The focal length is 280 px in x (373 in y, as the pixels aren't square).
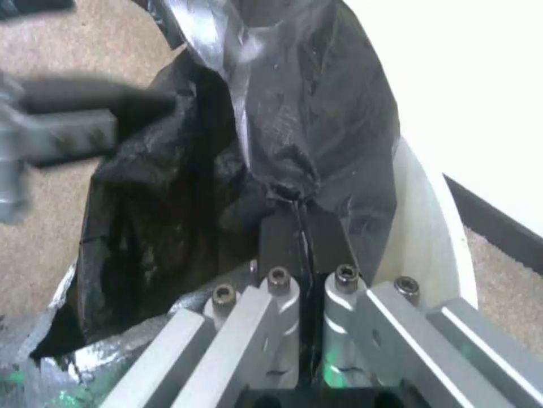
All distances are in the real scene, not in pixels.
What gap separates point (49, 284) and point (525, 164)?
77.4 centimetres

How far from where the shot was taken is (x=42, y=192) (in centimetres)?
46.7

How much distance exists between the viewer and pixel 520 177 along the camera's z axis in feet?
1.496

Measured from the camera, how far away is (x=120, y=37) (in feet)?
1.949

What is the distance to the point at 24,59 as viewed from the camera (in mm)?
550

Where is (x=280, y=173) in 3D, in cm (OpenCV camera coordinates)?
(0.4, -1.1, 13.8)

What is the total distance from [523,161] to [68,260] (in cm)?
74.6

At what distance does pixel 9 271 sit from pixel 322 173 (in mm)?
527

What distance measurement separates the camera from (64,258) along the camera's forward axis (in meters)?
0.438

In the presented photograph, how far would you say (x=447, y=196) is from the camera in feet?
0.740

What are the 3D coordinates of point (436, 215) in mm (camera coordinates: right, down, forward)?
(138, 7, 228)

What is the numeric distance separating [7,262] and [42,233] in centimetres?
5.3

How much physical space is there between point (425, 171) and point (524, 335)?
0.438 metres

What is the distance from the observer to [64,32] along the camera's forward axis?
1.910 ft

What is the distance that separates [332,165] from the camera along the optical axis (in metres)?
0.145

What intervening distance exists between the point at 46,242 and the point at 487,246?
0.787 metres

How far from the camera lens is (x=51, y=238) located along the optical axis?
445 millimetres

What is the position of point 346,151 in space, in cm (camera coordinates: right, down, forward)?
(4.0, -2.1, 14.7)
